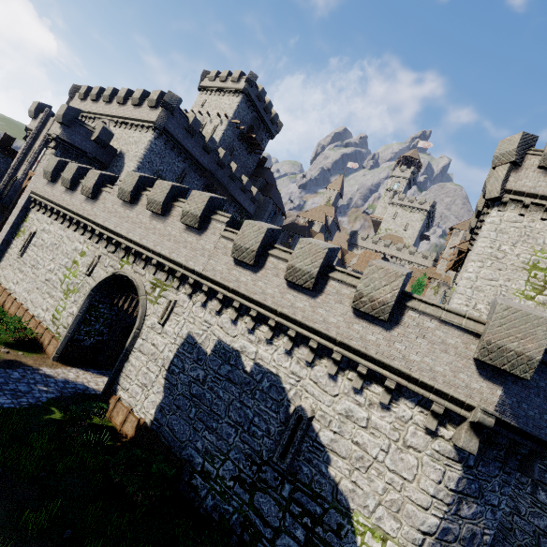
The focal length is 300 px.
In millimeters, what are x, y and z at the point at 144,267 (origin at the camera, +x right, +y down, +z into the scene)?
(-7270, -328, 17040)

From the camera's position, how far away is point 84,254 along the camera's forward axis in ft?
65.2

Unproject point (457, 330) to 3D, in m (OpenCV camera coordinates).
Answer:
(5.94, 1.83, 9.56)

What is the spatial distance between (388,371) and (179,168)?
108 feet

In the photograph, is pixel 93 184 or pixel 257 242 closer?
pixel 257 242

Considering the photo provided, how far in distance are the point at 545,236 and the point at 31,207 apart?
3519 centimetres

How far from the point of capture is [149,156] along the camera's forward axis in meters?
31.7

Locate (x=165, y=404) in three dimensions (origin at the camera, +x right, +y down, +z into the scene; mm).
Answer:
(-5002, 6067, 13808)

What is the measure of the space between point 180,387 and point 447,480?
35.4 feet

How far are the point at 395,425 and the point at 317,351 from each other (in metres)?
3.60

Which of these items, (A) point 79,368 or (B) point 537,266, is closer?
(B) point 537,266

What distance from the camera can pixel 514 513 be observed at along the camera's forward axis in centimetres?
1201

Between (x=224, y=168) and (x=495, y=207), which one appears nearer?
(x=495, y=207)

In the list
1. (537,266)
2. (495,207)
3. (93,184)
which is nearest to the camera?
(537,266)

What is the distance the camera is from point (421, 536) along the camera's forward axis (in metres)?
8.78

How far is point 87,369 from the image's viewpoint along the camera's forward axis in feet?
61.1

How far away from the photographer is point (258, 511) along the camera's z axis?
1076 centimetres

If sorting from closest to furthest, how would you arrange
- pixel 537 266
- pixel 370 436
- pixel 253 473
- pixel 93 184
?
1. pixel 370 436
2. pixel 253 473
3. pixel 537 266
4. pixel 93 184

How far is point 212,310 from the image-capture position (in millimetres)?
14322

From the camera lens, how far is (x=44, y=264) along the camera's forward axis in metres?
21.5

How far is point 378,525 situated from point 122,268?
1711cm

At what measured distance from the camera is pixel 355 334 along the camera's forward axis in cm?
1079

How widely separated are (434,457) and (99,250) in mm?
20300
